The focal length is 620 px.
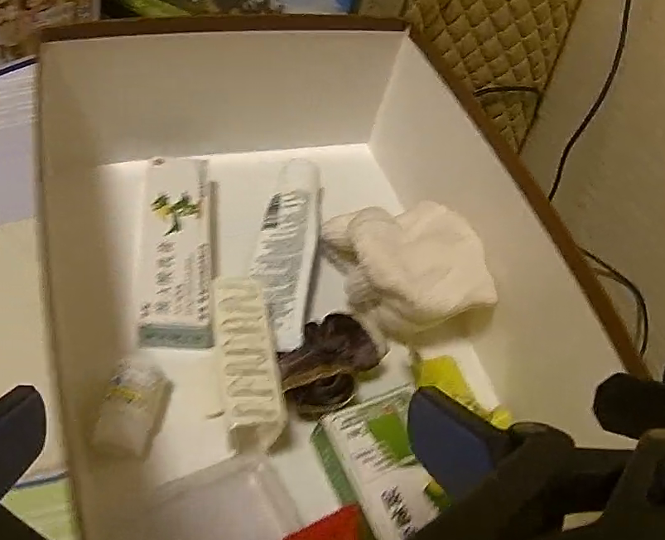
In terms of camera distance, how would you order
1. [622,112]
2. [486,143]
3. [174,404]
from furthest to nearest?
[622,112] → [486,143] → [174,404]

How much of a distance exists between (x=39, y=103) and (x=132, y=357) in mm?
136

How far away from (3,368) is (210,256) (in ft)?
0.48

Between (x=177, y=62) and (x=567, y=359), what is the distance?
28.4 centimetres

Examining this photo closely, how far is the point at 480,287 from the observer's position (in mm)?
343

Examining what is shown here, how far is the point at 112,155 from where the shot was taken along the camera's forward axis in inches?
15.69

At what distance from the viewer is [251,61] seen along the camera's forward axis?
37.8cm

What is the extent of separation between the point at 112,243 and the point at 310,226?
0.12 meters

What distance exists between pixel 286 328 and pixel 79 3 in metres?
0.32

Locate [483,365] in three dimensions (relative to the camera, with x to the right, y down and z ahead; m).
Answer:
(0.097, 0.060, 0.384)

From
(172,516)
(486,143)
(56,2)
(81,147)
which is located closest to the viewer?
(172,516)

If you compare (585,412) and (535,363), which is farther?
(535,363)

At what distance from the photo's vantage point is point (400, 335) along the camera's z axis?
379 mm

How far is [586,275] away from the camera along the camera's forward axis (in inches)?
11.58

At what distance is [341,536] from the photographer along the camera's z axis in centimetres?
27.1

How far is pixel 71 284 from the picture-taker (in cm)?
34.2

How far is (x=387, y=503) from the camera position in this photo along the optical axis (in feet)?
0.93

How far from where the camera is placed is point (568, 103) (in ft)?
2.71

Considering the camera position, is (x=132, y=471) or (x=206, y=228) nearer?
(x=132, y=471)

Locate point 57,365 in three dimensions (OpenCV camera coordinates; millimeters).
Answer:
(-92, 33, 194)

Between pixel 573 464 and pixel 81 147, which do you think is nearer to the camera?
pixel 573 464

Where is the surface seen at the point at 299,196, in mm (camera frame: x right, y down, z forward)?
(-21, -46, 390)

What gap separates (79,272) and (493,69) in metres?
0.61
